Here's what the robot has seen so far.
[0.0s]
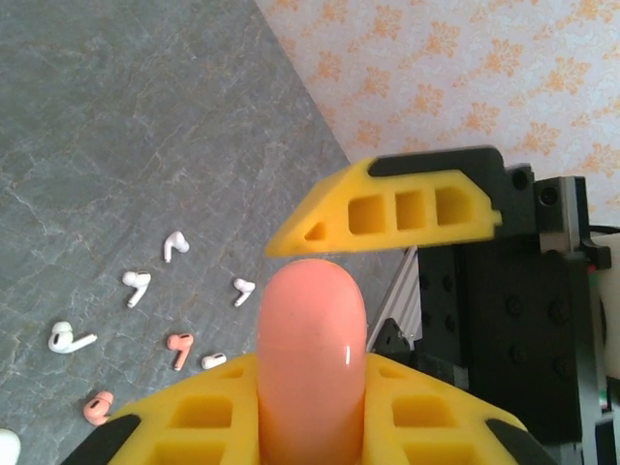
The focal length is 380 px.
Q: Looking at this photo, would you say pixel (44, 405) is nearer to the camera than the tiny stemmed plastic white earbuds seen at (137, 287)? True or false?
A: True.
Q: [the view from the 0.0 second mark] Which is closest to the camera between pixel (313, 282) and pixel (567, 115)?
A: Pixel (313, 282).
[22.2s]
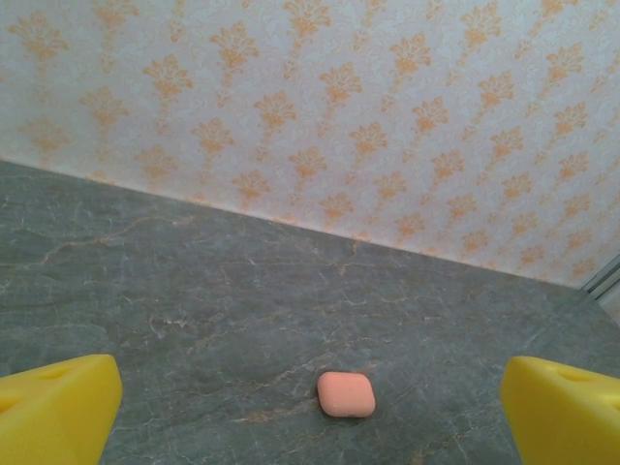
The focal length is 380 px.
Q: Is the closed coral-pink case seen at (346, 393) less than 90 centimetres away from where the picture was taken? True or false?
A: True.
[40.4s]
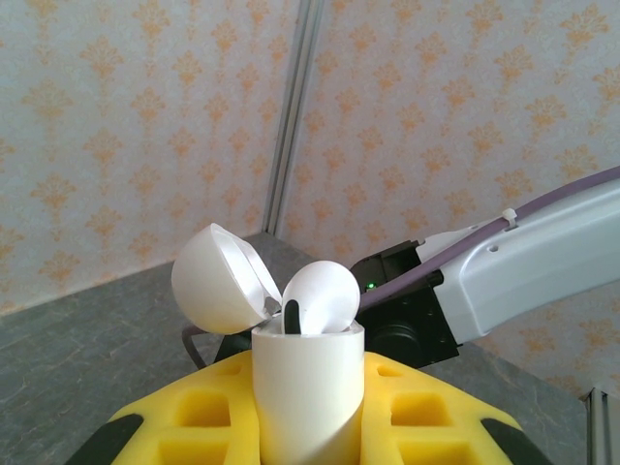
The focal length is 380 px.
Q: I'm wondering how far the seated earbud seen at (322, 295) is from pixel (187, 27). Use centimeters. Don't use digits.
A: Sixty-six centimetres.
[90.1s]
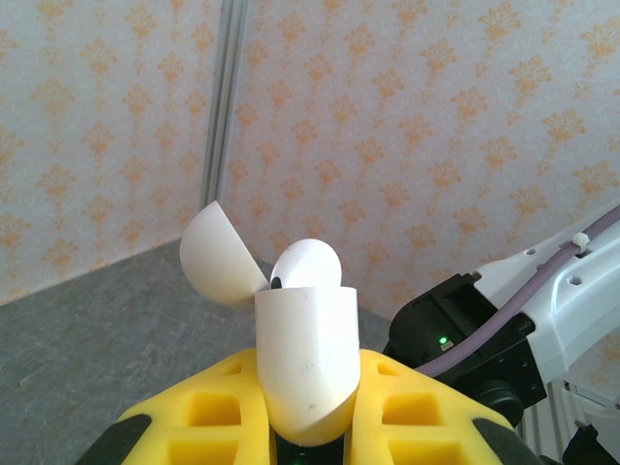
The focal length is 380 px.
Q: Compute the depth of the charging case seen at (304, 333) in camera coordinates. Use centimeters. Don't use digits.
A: Seven centimetres.
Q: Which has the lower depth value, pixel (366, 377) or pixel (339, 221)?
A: Pixel (366, 377).
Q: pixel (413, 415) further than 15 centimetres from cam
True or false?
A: False.
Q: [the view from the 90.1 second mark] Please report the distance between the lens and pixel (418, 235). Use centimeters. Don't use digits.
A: Seventy-two centimetres.
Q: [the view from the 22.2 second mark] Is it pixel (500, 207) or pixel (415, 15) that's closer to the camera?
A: Pixel (415, 15).
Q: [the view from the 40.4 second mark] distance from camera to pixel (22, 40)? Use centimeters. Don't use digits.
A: Forty-five centimetres.
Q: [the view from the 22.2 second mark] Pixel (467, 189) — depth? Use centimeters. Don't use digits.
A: Sixty-four centimetres.
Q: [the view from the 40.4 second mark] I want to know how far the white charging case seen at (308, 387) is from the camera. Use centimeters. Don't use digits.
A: Six centimetres.
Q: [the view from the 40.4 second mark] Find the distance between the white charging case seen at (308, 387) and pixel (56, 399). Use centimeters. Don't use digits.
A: Forty-nine centimetres.
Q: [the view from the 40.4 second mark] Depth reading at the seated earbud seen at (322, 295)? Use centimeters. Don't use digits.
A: Seven centimetres.
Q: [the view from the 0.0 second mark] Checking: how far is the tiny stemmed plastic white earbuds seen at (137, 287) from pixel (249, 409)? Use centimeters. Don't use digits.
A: Thirty centimetres.
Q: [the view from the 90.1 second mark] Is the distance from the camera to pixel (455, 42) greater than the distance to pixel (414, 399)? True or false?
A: True.
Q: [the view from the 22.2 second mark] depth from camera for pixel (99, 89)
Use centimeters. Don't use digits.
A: Forty-eight centimetres.
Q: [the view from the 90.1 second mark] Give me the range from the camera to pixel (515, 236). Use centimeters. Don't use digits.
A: Sixty-four centimetres.
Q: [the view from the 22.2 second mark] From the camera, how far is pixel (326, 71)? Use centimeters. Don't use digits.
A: Fifty centimetres.
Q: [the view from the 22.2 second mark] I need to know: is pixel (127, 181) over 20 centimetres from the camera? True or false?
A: True.
